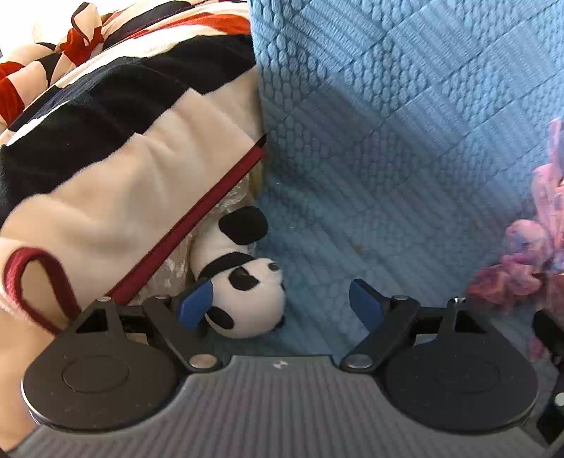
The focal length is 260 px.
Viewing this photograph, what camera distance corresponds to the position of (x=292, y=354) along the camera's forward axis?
6.95 inches

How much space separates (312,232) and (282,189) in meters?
0.058

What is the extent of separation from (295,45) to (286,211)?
0.509 feet

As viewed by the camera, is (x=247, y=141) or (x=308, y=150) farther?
(x=308, y=150)

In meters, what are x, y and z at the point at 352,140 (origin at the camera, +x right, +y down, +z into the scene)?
(0.064, -0.077, 0.236)

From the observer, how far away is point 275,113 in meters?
0.235

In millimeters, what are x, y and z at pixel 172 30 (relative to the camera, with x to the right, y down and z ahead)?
(-128, -222, 231)

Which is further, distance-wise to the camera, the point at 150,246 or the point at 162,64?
the point at 162,64

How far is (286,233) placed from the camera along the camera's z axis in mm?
247

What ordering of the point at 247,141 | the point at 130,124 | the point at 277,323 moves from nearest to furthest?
the point at 130,124 < the point at 277,323 < the point at 247,141

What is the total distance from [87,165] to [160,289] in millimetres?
90

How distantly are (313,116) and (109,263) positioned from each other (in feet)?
0.669

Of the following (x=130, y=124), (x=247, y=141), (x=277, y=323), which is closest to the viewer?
(x=130, y=124)

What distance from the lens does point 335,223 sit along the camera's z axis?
24.4 centimetres

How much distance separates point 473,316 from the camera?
75 mm

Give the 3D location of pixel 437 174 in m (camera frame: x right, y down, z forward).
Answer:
(0.151, -0.047, 0.229)

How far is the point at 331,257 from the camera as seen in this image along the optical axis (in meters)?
0.225

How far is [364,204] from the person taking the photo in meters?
0.253

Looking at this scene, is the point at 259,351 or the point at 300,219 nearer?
the point at 259,351

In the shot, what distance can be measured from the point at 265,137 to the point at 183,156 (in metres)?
0.107

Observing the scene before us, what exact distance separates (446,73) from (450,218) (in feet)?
0.452

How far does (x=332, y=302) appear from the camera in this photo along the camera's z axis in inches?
7.87

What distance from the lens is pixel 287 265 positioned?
0.742 feet
